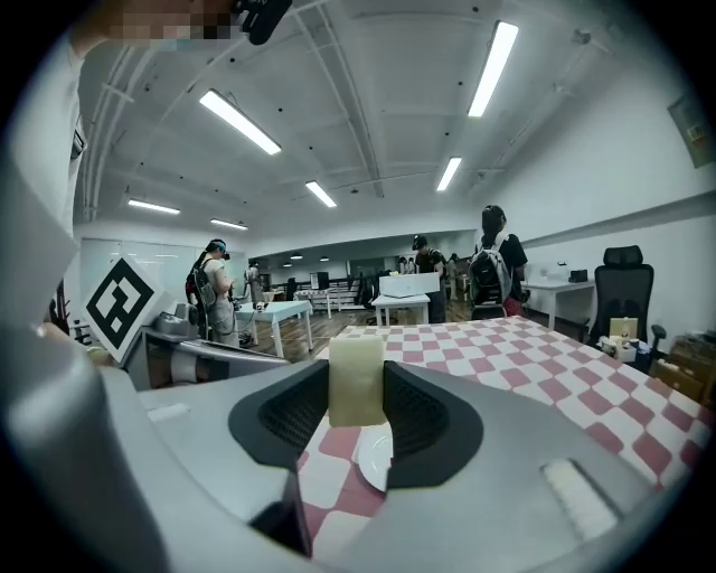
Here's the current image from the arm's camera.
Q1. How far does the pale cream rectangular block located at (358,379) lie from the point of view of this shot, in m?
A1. around 0.096 m

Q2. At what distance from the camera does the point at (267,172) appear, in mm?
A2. around 3360 mm

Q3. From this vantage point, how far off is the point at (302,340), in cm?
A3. around 285.1 cm

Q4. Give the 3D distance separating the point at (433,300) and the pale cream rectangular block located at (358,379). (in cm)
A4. around 224.3 cm

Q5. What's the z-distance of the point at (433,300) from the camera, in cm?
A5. around 210.3 cm

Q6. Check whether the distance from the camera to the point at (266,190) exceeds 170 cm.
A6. yes

